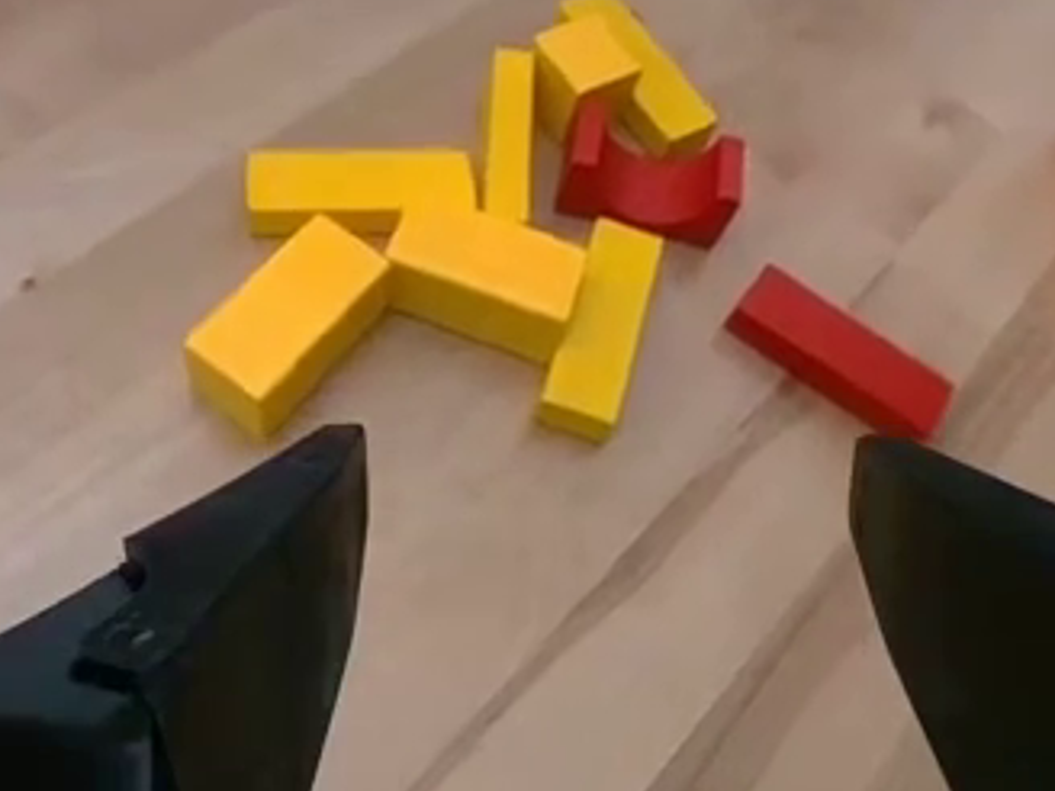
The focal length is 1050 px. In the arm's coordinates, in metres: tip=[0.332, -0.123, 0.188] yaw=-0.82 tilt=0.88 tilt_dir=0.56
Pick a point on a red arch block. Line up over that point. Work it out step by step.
Red arch block: pixel (677, 197)
Where the gripper would land: (385, 731)
Error right in the picture ≈ 0.092 m
Error up in the picture ≈ 0.181 m
Picture right, in the arm's axes = (cos(yaw), sin(yaw)) = (cos(-0.82), sin(-0.82)) = (0.682, -0.731)
Picture up, in the arm's axes = (-sin(yaw), cos(yaw)) = (0.731, 0.682)
Move = error right × picture right + error up × picture up = 0.092 × (0.682, -0.731) + 0.181 × (0.731, 0.682) = (0.195, 0.056) m
Goal = tip + move = (0.332, -0.123) + (0.195, 0.056) = (0.527, -0.067) m
Distance to move = √(0.195² + 0.056²) = 0.203 m
Lined up to begin with (within 0.02 m)? 0.203 ≥ 0.02, so no
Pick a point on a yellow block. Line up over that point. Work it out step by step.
Yellow block: pixel (291, 323)
Where the gripper would land: (385, 731)
Error right in the picture ≈ -0.037 m
Error up in the picture ≈ 0.108 m
Picture right, in the arm's axes = (cos(yaw), sin(yaw)) = (cos(-0.82), sin(-0.82)) = (0.682, -0.731)
Picture up, in the arm's axes = (-sin(yaw), cos(yaw)) = (0.731, 0.682)
Move = error right × picture right + error up × picture up = -0.037 × (0.682, -0.731) + 0.108 × (0.731, 0.682) = (0.054, 0.101) m
Goal = tip + move = (0.332, -0.123) + (0.054, 0.101) = (0.386, -0.022) m
Distance to move = √(0.054² + 0.101²) = 0.115 m
Lined up to begin with (within 0.02 m)? 0.115 ≥ 0.02, so no
